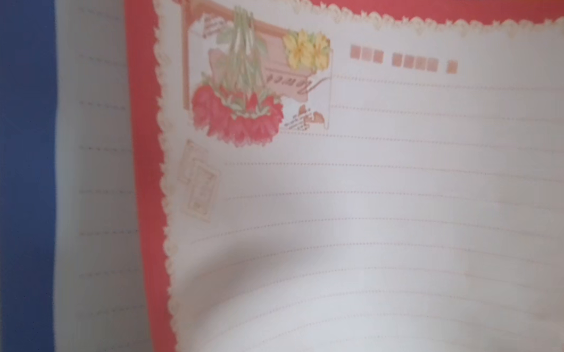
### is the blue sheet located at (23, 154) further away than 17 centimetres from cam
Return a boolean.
false

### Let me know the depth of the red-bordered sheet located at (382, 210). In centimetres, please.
12.3 centimetres

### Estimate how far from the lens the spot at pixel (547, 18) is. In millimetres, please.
104 millimetres

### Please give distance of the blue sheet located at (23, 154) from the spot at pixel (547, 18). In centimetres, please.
13.9 centimetres

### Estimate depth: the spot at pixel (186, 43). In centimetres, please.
9.1 centimetres

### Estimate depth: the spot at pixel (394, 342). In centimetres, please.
12.8 centimetres

